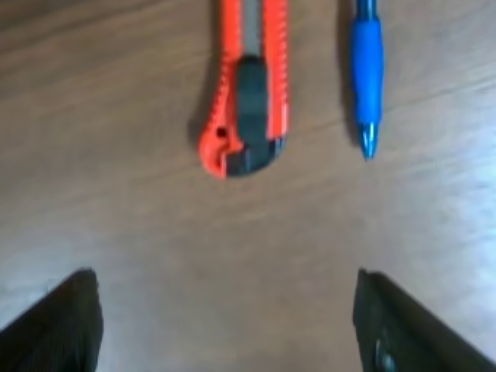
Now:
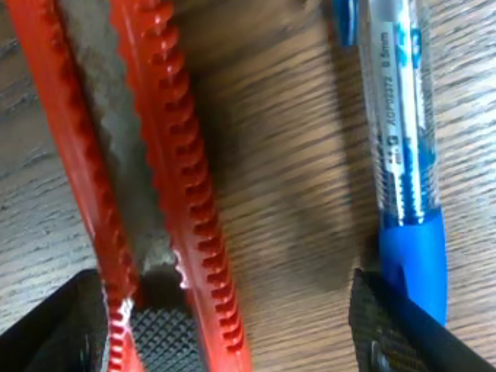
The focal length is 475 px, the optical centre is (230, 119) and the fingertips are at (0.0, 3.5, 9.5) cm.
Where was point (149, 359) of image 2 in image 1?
[241, 96]
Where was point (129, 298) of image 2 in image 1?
[234, 62]
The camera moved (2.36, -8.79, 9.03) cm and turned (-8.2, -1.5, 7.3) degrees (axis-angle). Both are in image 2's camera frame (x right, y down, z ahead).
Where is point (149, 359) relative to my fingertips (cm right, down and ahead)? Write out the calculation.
Same point in image 1: (241, 96)
Lens distortion: small
Corrected for the turn = (241, 96) rotated by (8.2, 1.5, -7.3) degrees = (246, 25)
Disparity in y = 25 - 359 = -334 px
Pixels from centre = 25 - 119 = -94 px
Depth = (focal length * move down - pixels from centre * move ahead) / disparity = (475 * (-8.79) - (-94) * 9.03) / (-334) = (-4175.25 - (-848.82)) / (-334) = -3326.43 / (-334) = 10.0 cm
Right of the camera = (x - centre x) * depth / focal length = (149 - 230) * 10.0 / 475 = -1.7 cm
Down from the camera = (y - centre y) * depth / focal length = (359 - 119) * 10.0 / 475 = 5.1 cm
Offset = (right, down, depth) - fingertips = (-1.7, 5.1, 10.0) - (0.0, 3.5, 9.5) = (-1.7, 1.6, 0.5) cm
If I closed now, would that point be between the fingertips? maybe
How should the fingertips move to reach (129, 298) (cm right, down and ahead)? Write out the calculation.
Same point in image 1: (234, 62)
Lens distortion: small
Corrected for the turn = (234, 62) rotated by (8.2, 1.5, -7.3) degrees = (235, -9)
Disparity in y = -9 - 298 = -307 px
Pixels from centre = -9 - 119 = -128 px
Depth = (focal length * move down - pixels from centre * move ahead) / disparity = (475 * (-8.79) - (-128) * 9.03) / (-307) = (-4175.25 - (-1155.84)) / (-307) = -3019.41 / (-307) = 9.8 cm
Right of the camera = (x - centre x) * depth / focal length = (129 - 230) * 9.8 / 475 = -2.1 cm
Down from the camera = (y - centre y) * depth / focal length = (298 - 119) * 9.8 / 475 = 3.7 cm
Offset = (right, down, depth) - fingertips = (-2.1, 3.7, 9.8) - (0.0, 3.5, 9.5) = (-2.1, 0.2, 0.3) cm
If I closed now, would that point be between the fingertips? maybe
